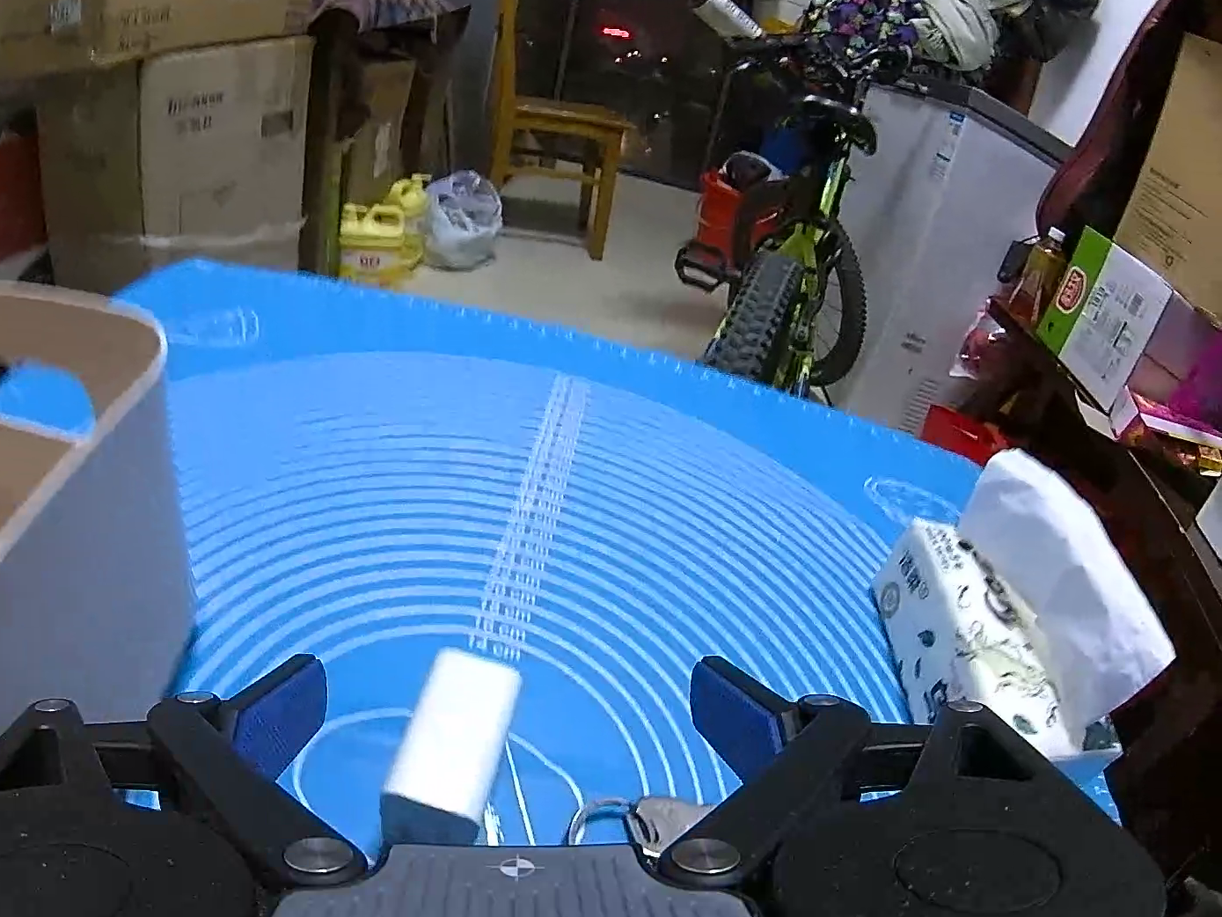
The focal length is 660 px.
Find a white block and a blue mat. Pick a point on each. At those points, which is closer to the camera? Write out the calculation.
White block: pixel (455, 745), depth ≈ 16.9 cm
Blue mat: pixel (433, 468), depth ≈ 32.1 cm
Comparison: 16.9 < 32.1
Closer to the camera: white block
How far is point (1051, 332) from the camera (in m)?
0.737
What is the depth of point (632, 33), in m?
2.268
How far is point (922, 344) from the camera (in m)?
1.146
